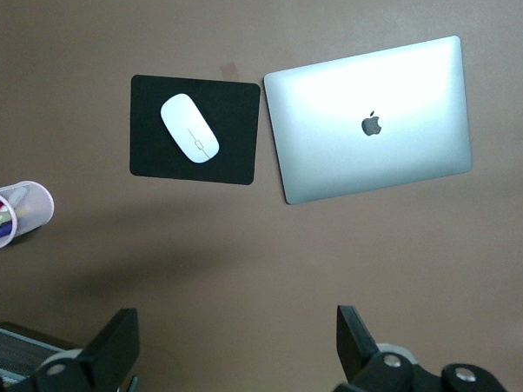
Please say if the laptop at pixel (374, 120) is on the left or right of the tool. Should be right.
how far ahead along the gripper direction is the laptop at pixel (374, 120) About 37.6 cm along the axis.
